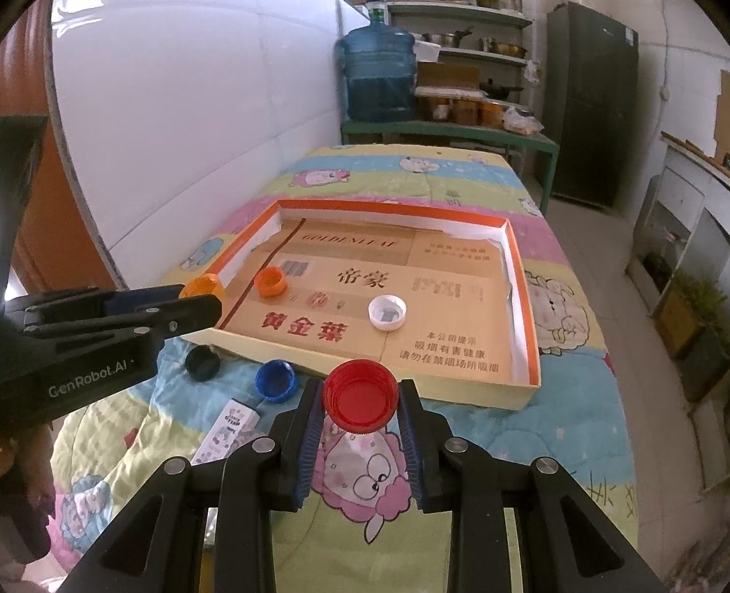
Pixel (x=224, y=309) sits 28 cm from the camera.
Along the camera's viewing axis, pixel (x=386, y=508) is 14 cm out.
Between pixel (x=509, y=369) and pixel (x=481, y=123), the one that lies farther from the camera is pixel (x=481, y=123).
The camera is separated from pixel (x=153, y=295) by 15 cm.
From the camera's viewpoint, the closer of pixel (x=294, y=305) and pixel (x=134, y=313) is pixel (x=134, y=313).
The actual distance between pixel (x=294, y=305) and pixel (x=134, y=313) is close to 17 cm.
